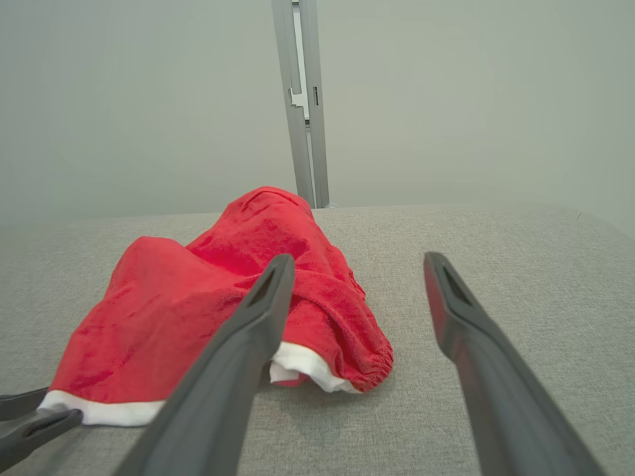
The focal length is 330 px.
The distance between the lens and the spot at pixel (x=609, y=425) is 0.18 m.
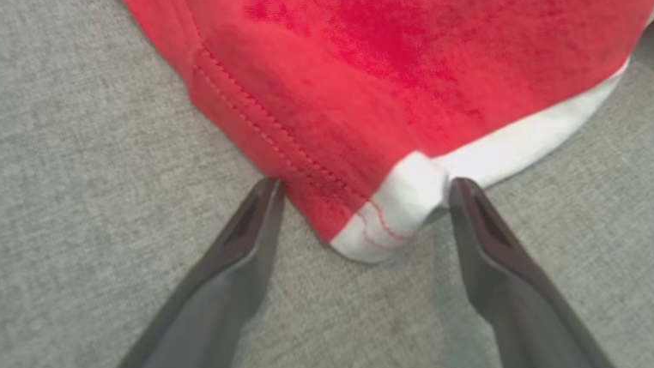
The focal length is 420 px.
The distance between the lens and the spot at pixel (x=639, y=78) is 0.16 m.
